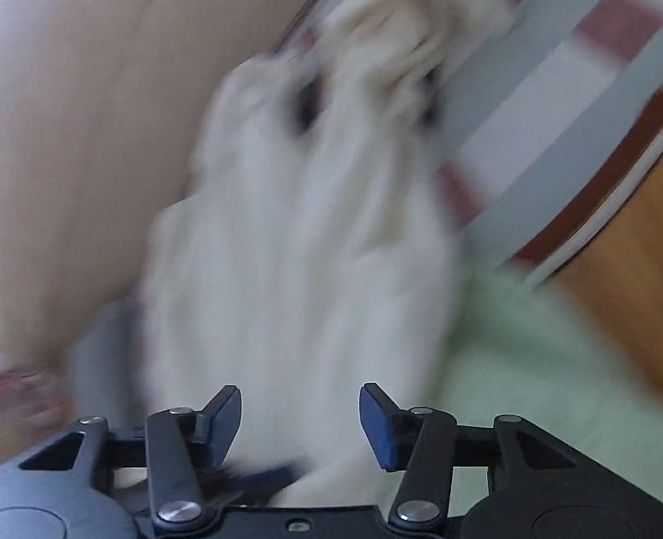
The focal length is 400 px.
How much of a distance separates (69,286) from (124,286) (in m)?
0.143

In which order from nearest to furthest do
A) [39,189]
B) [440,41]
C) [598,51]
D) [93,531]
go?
[93,531]
[598,51]
[440,41]
[39,189]

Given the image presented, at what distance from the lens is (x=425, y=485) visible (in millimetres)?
62

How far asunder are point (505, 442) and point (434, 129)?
27.5 centimetres

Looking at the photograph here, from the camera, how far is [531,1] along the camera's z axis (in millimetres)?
241

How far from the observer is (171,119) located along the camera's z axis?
0.625m

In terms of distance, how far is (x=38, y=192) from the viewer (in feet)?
2.069

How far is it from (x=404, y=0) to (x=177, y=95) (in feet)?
1.461

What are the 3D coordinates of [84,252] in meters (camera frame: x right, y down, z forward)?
(-0.534, -0.047, 0.764)

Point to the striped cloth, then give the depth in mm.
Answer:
(575,52), 207 mm

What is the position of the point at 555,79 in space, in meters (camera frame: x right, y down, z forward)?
(0.152, -0.130, 0.220)

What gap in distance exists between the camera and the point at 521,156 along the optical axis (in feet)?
0.777

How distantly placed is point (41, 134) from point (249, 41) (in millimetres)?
399

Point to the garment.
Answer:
(304,253)

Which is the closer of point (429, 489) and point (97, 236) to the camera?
point (429, 489)

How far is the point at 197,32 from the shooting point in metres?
0.529

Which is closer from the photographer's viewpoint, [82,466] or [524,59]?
[82,466]

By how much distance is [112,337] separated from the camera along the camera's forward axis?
757 mm

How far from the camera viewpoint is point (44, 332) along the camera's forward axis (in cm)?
89.2
